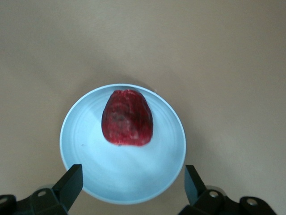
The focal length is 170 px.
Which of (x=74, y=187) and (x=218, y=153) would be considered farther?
(x=218, y=153)

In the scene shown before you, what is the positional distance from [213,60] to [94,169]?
268mm

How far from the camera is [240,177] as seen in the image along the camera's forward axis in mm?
307

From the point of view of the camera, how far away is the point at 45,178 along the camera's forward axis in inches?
12.39

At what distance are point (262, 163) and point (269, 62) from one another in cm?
17.2

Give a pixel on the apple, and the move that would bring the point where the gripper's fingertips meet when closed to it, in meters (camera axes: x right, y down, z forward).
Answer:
(127, 118), offset (-0.011, -0.051, 0.058)

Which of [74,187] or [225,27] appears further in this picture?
[225,27]

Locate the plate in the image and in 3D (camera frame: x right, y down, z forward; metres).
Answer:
(129, 181), at (-0.025, 0.125, 0.301)

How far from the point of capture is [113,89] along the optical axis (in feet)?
0.869

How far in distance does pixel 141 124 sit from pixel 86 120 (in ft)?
0.358

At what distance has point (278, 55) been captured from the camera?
0.269m

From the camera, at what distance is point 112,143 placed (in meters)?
0.232

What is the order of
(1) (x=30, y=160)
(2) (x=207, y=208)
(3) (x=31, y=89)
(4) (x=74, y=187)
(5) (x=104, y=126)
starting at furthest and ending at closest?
1. (1) (x=30, y=160)
2. (3) (x=31, y=89)
3. (5) (x=104, y=126)
4. (4) (x=74, y=187)
5. (2) (x=207, y=208)

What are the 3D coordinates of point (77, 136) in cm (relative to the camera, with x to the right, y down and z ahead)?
(-11.2, 4.6, 29.0)

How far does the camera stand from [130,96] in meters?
0.236

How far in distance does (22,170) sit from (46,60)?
204 millimetres

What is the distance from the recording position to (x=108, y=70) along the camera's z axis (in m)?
0.278

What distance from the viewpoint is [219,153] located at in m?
0.299

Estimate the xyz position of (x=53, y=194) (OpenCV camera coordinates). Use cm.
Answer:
(-5.5, 5.2, 10.4)
